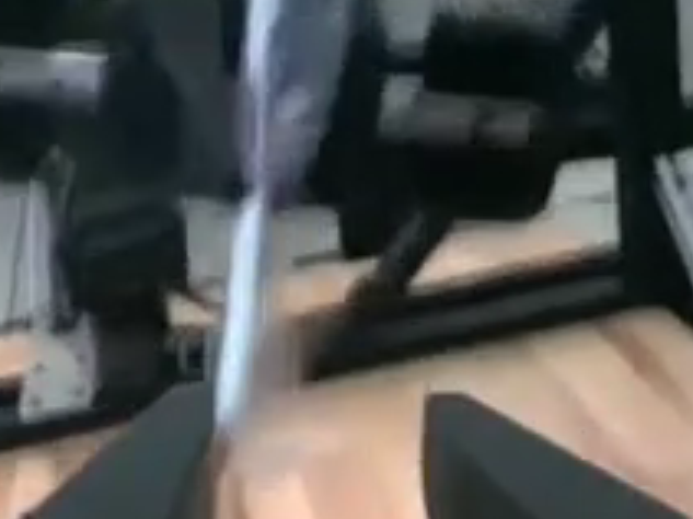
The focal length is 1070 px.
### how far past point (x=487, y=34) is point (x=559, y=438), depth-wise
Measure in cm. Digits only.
30.4

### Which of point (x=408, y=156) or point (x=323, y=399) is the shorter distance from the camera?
point (x=408, y=156)

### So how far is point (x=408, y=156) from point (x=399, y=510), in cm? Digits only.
32.4

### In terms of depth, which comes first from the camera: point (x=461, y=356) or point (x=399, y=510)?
point (x=399, y=510)

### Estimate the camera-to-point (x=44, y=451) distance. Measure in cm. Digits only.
70.5

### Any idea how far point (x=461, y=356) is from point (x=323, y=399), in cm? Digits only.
10.2

